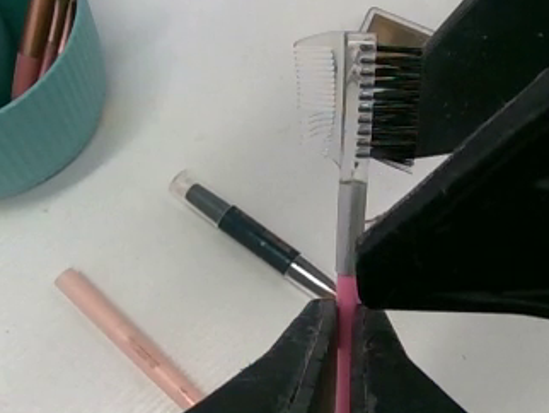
### How far is the surface at (82, 38) to the surface at (457, 333)?
259 millimetres

### What's the distance from my viewpoint to the surface at (164, 280)?
390 millimetres

### Depth to the surface at (278, 205), please.
410 millimetres

### What is the depth value of the surface at (236, 34)?
457 millimetres

